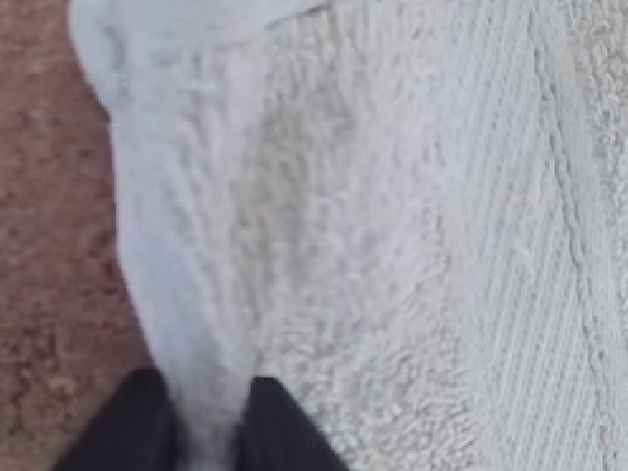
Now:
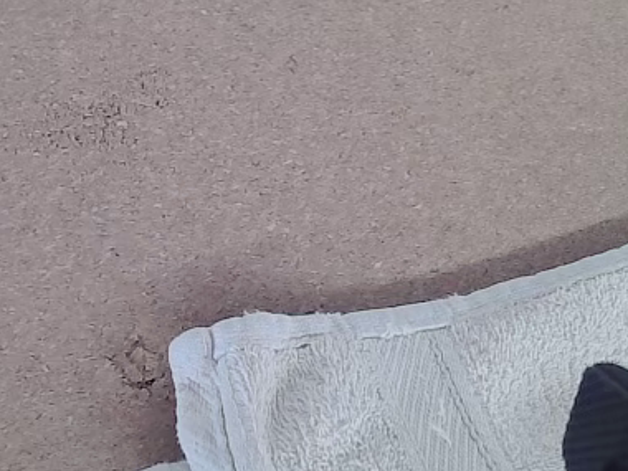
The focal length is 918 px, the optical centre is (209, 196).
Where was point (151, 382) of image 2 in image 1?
out of view
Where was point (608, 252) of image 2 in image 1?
out of view
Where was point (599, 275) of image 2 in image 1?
out of view
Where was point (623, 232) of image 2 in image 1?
out of view
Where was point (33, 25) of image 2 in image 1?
out of view
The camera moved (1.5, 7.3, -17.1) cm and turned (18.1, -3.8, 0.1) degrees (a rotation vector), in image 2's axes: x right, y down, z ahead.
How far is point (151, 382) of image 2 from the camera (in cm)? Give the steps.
In image 1: out of view, so can't triangulate
Depth ~ 24.0 cm
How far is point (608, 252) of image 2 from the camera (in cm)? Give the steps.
In image 1: out of view, so can't triangulate
Depth ~ 27.6 cm
